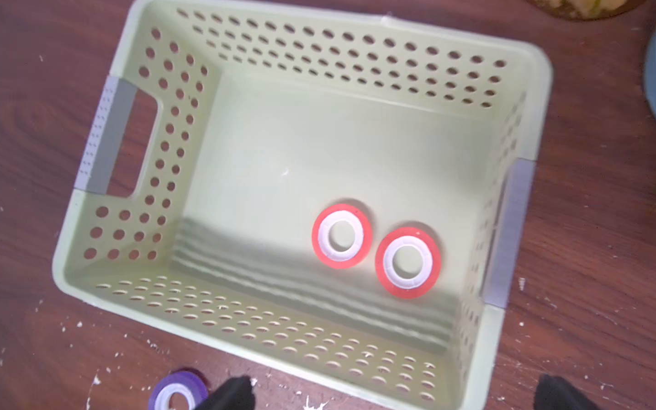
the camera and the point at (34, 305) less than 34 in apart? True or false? True.
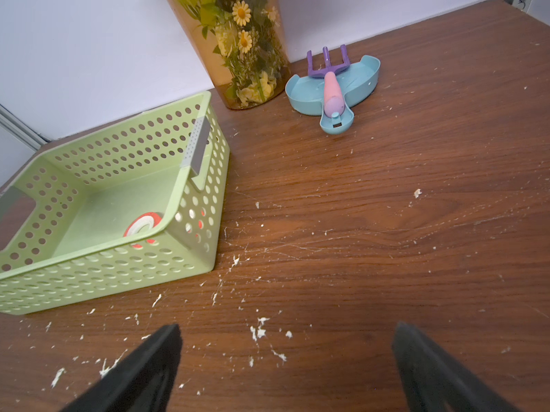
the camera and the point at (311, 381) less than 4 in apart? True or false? False.
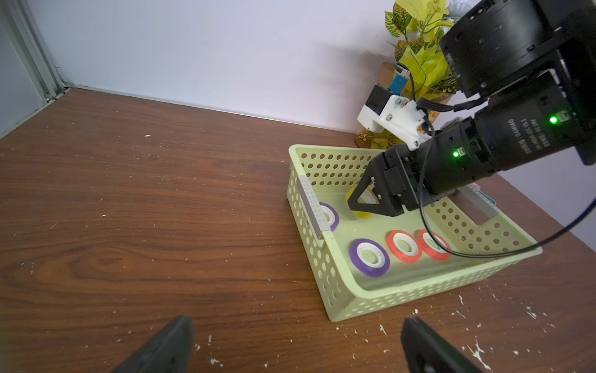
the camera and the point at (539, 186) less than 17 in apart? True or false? False.
